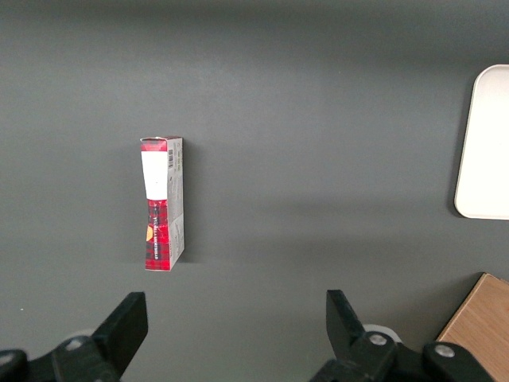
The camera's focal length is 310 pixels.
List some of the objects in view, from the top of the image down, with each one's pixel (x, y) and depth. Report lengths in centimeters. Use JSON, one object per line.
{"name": "red and white box", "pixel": [161, 157], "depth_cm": 43.9}
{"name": "white tray", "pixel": [483, 183], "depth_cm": 54.7}
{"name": "brown wooden block", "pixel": [480, 325], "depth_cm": 55.0}

